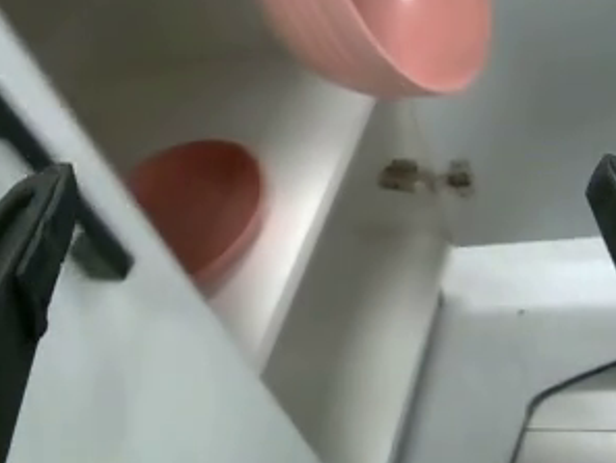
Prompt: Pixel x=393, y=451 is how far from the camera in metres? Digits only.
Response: 0.697

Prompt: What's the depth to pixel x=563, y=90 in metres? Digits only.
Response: 0.669

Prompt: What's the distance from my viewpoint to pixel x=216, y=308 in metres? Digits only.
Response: 0.494

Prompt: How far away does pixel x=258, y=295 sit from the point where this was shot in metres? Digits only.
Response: 0.494

